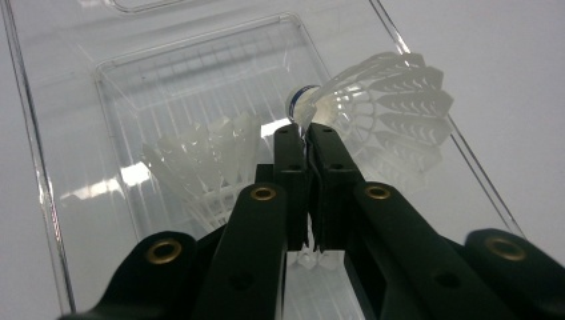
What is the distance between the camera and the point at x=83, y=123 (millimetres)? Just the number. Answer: 184
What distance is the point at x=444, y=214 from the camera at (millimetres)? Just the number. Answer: 189
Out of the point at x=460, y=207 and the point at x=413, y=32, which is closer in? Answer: point at x=460, y=207
